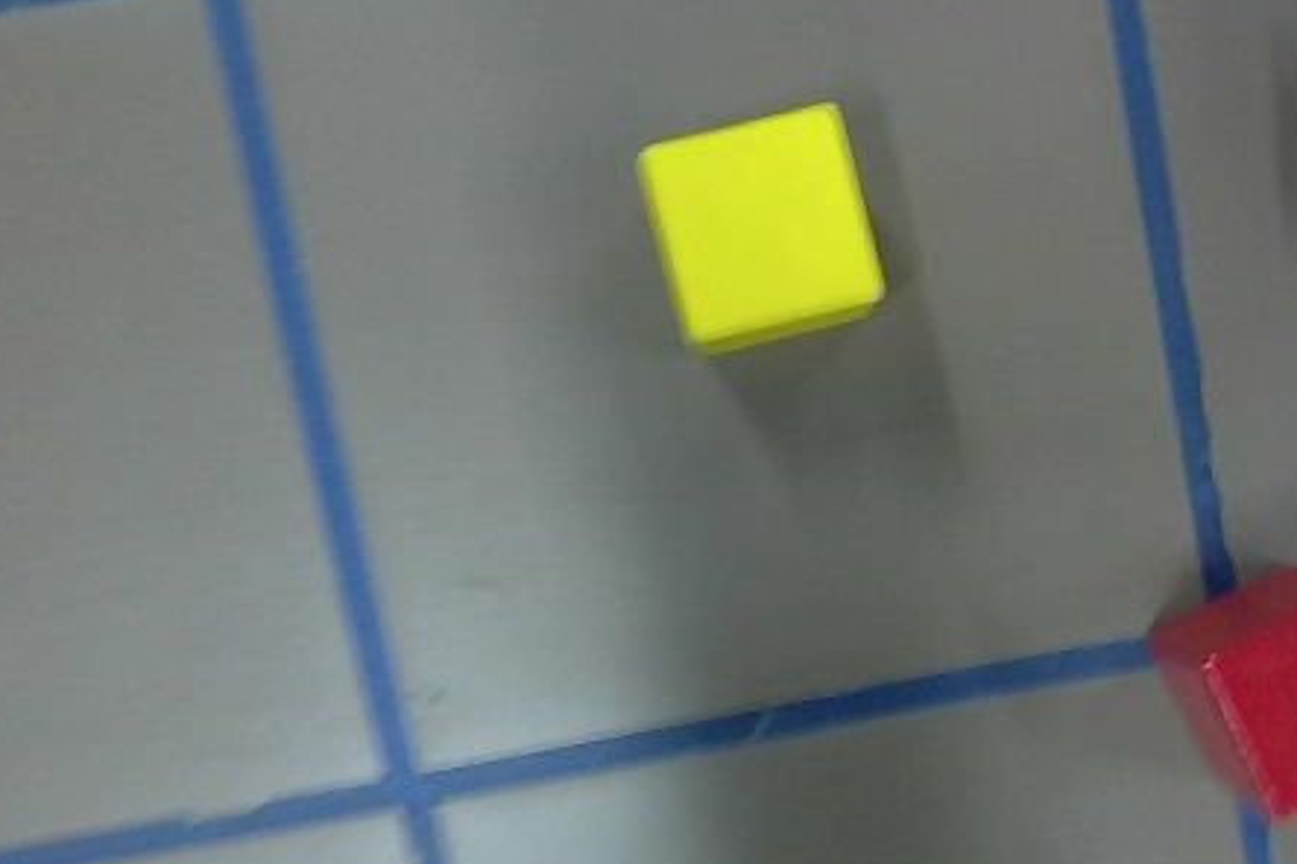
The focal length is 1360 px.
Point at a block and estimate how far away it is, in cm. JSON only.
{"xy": [759, 209], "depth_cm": 33.4}
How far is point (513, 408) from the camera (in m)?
0.384
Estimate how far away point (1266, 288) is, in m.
0.389
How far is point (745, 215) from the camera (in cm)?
33.4
